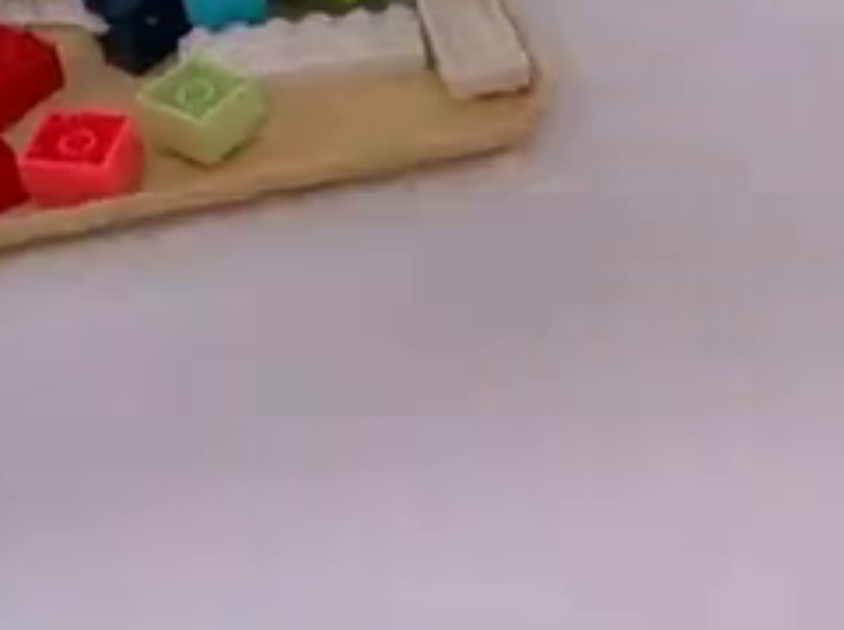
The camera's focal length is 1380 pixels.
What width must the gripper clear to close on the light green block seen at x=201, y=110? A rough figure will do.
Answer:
0.05 m
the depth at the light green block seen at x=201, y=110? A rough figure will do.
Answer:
0.50 m
